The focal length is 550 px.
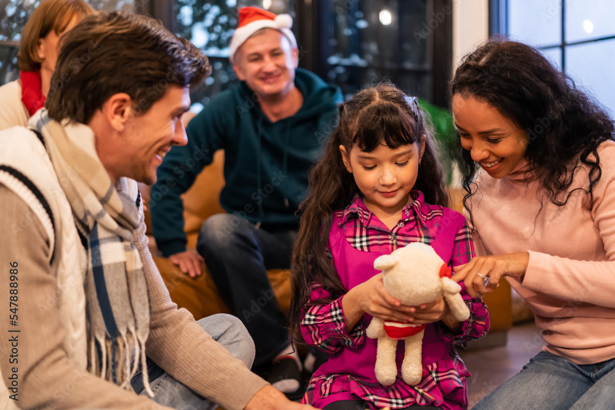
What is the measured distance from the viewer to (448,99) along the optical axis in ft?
11.4

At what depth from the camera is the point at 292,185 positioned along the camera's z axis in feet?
7.36

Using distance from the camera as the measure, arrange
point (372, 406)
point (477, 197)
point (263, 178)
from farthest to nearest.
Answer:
point (263, 178) → point (477, 197) → point (372, 406)

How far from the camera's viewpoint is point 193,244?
7.90ft

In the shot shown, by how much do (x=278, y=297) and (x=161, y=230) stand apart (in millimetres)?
535

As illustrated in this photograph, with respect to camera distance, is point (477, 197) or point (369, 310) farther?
point (477, 197)

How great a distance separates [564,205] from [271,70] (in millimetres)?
1349

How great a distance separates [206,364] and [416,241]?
520 mm

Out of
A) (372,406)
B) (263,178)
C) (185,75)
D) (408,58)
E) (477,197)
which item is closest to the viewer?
(185,75)

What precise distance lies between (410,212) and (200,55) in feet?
1.88

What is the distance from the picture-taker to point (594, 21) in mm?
3041

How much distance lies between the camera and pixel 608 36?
2.97m

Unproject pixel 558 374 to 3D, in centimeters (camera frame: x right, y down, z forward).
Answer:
(57, 38, 124)

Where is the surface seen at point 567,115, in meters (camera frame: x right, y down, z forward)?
(0.62, -0.21, 1.29)

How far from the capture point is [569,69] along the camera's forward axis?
3.19 m

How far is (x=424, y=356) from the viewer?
3.88 ft

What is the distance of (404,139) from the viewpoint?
1.19 meters

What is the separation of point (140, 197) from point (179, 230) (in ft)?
3.19

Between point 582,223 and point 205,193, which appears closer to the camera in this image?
point 582,223

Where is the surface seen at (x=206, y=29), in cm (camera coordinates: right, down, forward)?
(-57, -100, 309)

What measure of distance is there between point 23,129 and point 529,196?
111 cm

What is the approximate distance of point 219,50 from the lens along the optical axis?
314 centimetres
